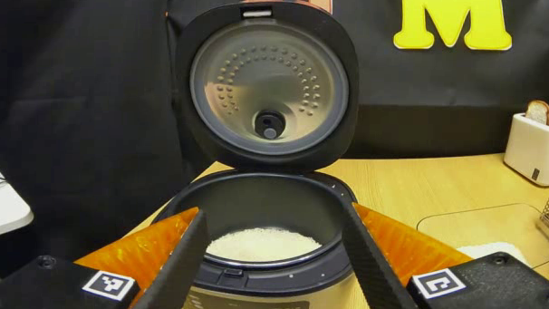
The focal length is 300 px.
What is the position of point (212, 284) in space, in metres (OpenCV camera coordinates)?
(-0.048, 0.120, 0.204)

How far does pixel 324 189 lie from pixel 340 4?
0.620 meters

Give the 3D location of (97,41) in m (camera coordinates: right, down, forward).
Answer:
(-0.551, -0.357, 0.692)

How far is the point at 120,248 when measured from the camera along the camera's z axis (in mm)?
104

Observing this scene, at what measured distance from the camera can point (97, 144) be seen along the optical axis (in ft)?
2.615

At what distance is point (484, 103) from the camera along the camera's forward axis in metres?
0.620

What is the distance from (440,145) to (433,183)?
0.610 ft

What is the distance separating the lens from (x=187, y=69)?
321 millimetres

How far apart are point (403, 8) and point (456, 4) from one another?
15.1 centimetres

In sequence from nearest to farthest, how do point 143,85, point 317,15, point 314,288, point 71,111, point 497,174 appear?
point 314,288, point 317,15, point 497,174, point 71,111, point 143,85

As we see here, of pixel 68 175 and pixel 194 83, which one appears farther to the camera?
pixel 68 175

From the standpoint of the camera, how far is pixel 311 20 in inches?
10.24

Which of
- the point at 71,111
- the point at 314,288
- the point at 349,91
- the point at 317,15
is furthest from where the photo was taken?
the point at 71,111

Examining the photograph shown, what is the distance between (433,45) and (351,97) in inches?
19.74

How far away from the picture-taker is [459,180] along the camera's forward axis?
59.6cm

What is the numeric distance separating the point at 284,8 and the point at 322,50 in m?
0.067

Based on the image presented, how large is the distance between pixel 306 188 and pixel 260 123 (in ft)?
0.364

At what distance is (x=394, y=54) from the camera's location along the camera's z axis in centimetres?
67.0

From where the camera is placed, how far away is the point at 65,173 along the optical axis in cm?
73.9

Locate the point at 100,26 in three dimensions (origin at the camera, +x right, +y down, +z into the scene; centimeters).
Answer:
(-54.8, -40.8, 68.1)

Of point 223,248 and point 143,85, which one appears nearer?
point 223,248

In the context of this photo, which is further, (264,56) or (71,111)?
(71,111)

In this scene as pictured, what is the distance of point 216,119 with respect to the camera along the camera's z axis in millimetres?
372
